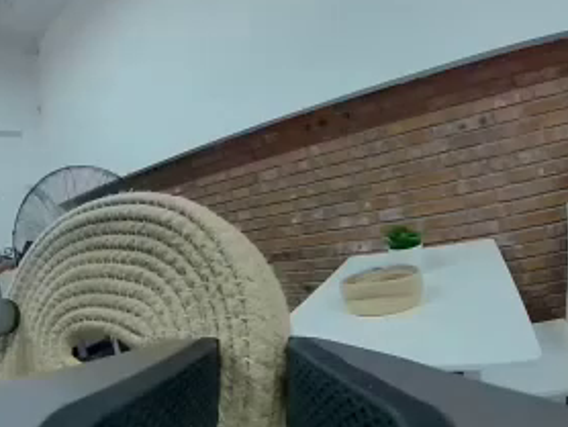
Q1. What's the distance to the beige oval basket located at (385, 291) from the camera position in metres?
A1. about 0.723 m

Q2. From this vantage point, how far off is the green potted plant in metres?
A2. about 0.919 m

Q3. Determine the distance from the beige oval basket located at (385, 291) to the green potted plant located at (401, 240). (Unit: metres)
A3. about 0.261 m

